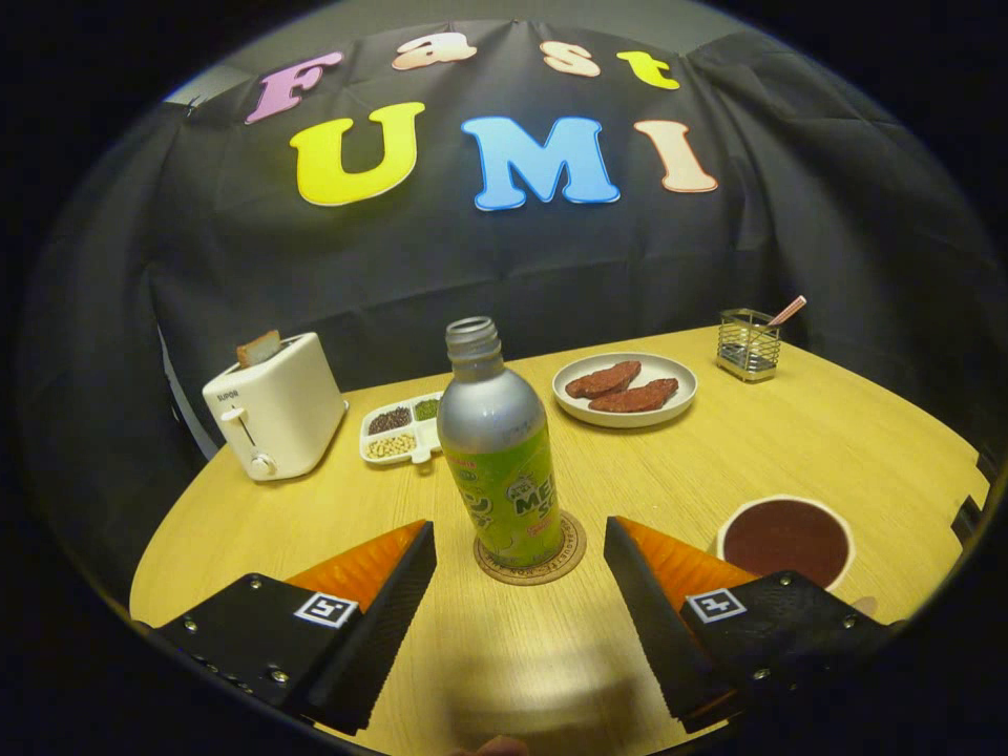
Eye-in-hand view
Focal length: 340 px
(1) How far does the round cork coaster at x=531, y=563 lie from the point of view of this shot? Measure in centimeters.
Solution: Approximately 21.8 centimeters.
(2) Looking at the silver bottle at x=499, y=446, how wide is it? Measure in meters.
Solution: 0.054 meters, roughly.
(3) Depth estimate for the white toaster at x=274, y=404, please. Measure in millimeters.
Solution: About 316 millimeters from the camera.
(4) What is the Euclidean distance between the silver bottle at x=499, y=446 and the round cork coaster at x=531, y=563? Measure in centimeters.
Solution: Straight line: 12.6 centimeters.
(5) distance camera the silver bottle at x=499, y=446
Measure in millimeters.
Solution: Its depth is about 161 millimeters.
